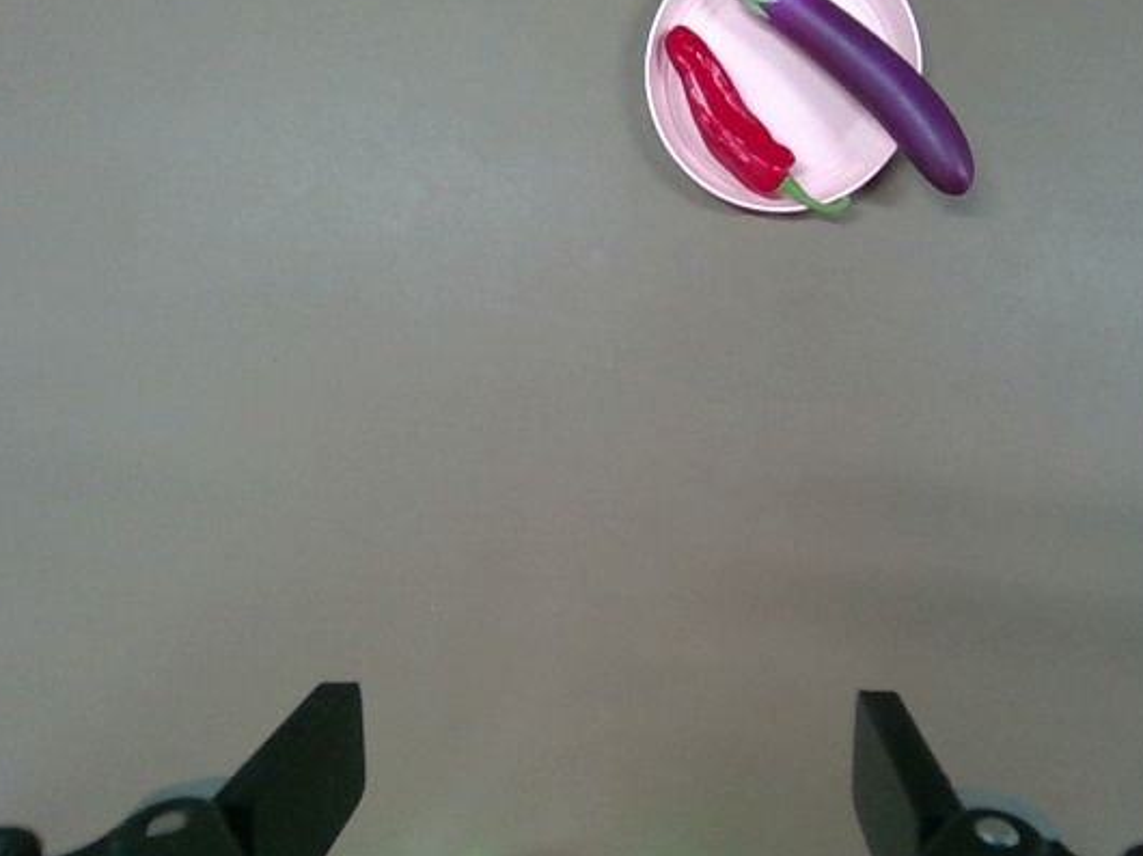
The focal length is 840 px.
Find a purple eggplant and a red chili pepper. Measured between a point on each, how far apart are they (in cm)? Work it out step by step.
Purple eggplant: at (855, 65), depth ≈ 58.5 cm
Red chili pepper: at (727, 106), depth ≈ 60.2 cm
Offset across the image ≈ 9.1 cm
Depth offset = 60.2 − 58.5 = 1.7 cm
Distance = √(offset across the image² + depth offset²) = √(9.1² + 1.7²) = 9.3 cm
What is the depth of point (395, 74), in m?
0.630
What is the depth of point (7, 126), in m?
0.638
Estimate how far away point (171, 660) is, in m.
0.692
